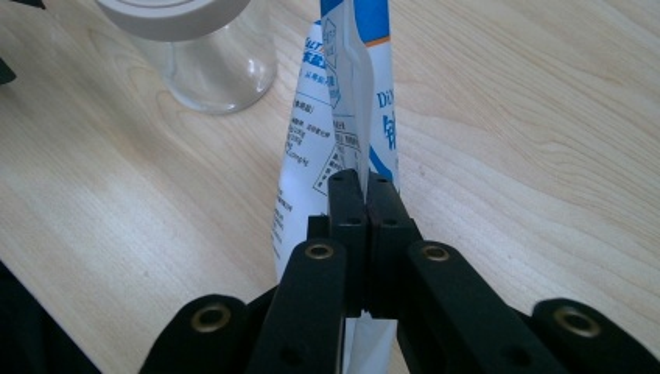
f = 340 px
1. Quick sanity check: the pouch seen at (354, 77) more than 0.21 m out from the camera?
nope
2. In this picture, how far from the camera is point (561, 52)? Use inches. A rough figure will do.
10 in, roughly.
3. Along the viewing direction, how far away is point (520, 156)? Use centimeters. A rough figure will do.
23 cm.
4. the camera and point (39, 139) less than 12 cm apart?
nope
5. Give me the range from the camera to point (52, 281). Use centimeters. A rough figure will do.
The depth is 20 cm.
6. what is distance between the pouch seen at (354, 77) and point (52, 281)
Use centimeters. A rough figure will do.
Estimated: 22 cm.
